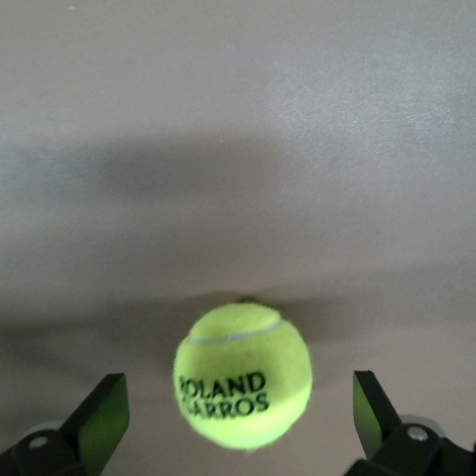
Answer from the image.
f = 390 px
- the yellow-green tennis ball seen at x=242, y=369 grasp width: 6.3cm.
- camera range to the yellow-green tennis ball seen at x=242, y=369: 16.3cm.
